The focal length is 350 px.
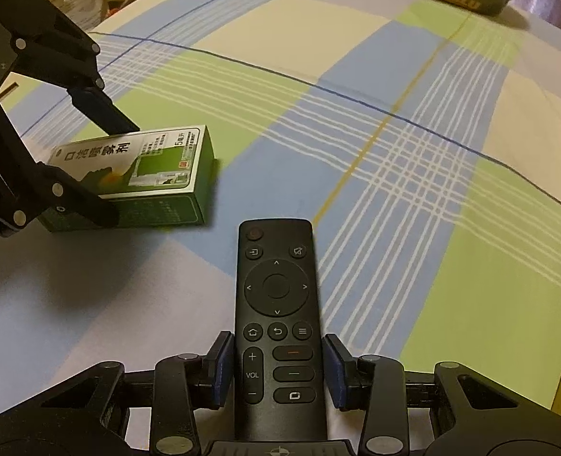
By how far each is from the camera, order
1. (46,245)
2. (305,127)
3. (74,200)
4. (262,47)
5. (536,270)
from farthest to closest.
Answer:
1. (262,47)
2. (305,127)
3. (46,245)
4. (536,270)
5. (74,200)

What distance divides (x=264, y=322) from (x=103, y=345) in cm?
9.6

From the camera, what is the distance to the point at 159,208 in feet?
0.625

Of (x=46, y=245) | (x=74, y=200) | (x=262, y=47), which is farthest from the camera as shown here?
(x=262, y=47)

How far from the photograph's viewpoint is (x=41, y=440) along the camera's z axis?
0.153 ft

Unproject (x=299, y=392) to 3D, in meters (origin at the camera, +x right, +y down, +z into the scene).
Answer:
(0.007, 0.059, 0.119)

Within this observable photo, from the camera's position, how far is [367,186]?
0.216 metres

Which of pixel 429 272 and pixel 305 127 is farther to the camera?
pixel 305 127

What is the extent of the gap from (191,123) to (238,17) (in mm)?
187

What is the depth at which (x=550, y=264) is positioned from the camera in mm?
181

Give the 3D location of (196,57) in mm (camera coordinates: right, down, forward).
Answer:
(-79, -164, 309)

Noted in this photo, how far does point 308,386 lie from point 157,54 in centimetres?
33.6

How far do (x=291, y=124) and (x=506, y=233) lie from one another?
16.3 cm

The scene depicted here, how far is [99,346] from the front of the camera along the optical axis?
6.52 inches

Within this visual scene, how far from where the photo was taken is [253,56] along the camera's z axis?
0.303m

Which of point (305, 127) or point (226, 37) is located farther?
point (226, 37)

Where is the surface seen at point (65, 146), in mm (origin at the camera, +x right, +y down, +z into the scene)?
(-143, -57, 205)

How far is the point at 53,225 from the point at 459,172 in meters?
0.272

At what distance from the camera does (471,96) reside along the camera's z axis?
0.269 meters

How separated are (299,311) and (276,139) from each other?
0.456 feet

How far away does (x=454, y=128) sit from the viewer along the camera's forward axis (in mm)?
246

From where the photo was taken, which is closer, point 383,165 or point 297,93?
point 383,165

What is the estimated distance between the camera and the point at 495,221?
0.200m
